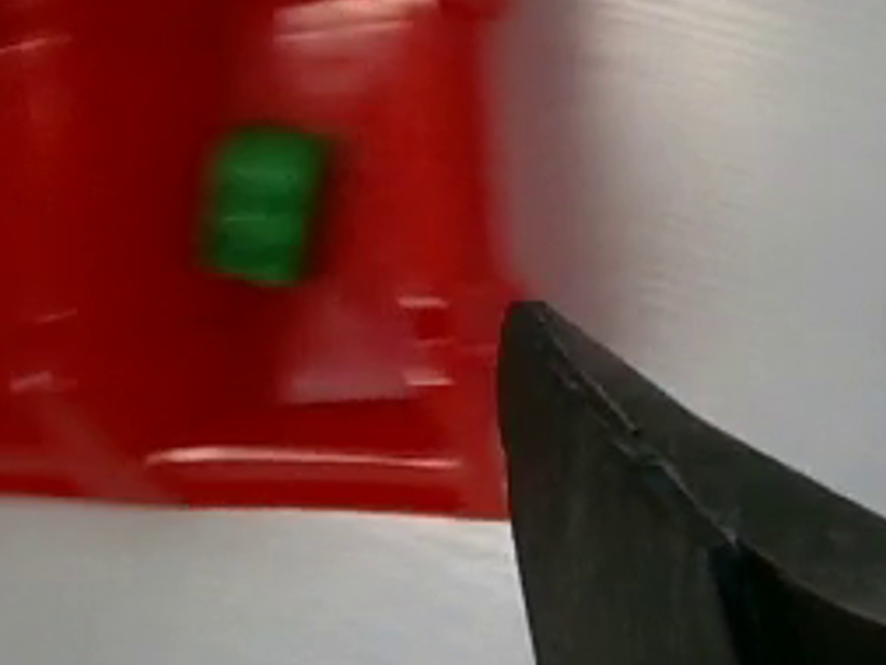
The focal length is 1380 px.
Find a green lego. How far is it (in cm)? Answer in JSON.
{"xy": [264, 187], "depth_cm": 40.5}
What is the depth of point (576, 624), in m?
0.111
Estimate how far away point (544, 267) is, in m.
0.387
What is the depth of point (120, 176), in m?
0.408
